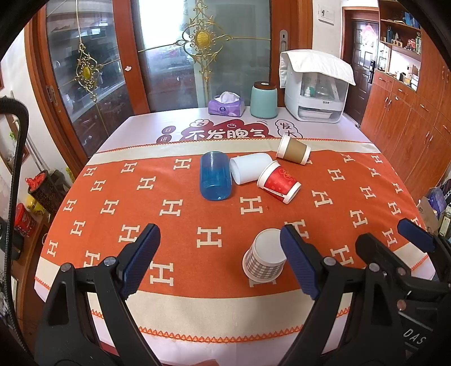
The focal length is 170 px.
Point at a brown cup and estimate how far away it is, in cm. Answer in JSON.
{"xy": [293, 149], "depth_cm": 43.0}
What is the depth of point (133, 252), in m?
0.081
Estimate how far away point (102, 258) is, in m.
0.279
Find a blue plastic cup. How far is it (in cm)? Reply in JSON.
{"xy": [214, 175], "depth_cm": 36.5}
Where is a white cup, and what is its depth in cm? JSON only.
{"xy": [249, 167], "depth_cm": 38.6}
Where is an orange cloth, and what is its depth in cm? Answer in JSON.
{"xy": [175, 208], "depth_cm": 37.5}
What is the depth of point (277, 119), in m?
0.667
